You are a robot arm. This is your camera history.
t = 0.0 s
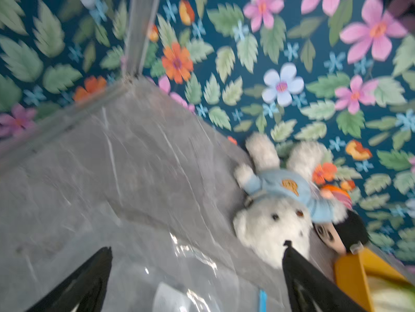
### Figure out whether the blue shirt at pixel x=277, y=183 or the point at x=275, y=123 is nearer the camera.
The blue shirt at pixel x=277, y=183.

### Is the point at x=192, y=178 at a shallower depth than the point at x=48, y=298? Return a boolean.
False

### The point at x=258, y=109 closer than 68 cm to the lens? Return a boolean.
True

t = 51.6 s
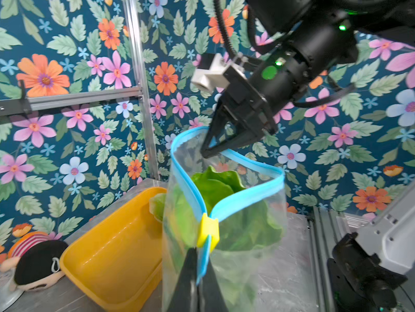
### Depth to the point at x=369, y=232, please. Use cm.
30.5 cm.

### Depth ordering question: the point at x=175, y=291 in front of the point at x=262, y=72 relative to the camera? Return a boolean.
True

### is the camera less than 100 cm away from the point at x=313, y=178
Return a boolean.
True

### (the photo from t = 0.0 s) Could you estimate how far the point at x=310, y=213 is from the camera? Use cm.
35.5 cm.

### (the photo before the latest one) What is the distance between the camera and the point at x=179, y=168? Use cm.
37.1 cm.

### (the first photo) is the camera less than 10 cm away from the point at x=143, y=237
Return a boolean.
False

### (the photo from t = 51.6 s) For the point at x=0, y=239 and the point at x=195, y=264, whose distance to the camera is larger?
The point at x=0, y=239.

